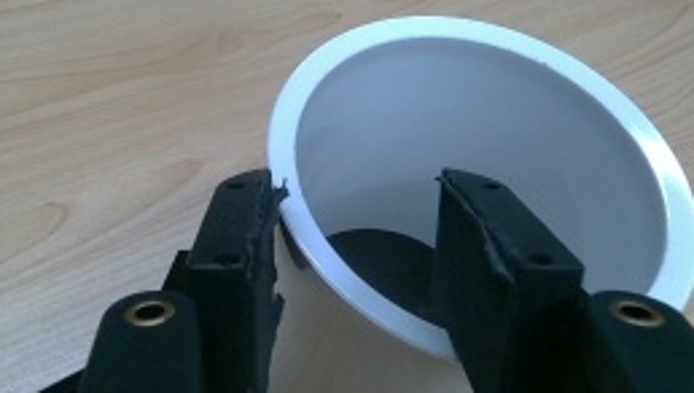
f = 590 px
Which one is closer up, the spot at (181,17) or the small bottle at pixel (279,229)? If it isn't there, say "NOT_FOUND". NOT_FOUND
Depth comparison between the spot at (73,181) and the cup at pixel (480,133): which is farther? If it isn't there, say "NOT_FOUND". the spot at (73,181)
